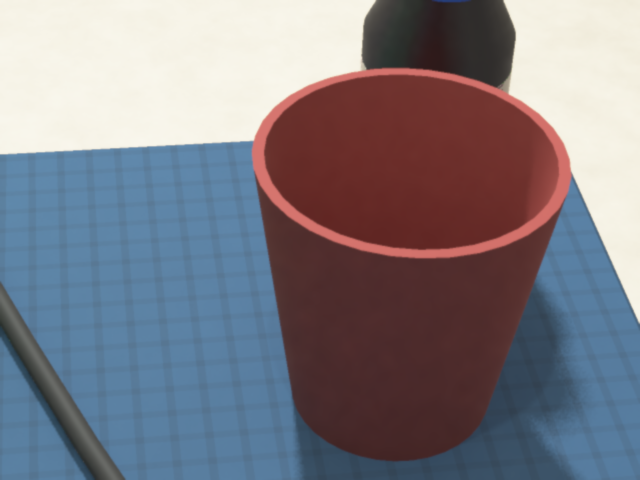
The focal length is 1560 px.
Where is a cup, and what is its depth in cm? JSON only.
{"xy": [399, 312], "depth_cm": 37.4}
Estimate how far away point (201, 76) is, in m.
2.072
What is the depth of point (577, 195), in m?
0.514
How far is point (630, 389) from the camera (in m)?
0.445
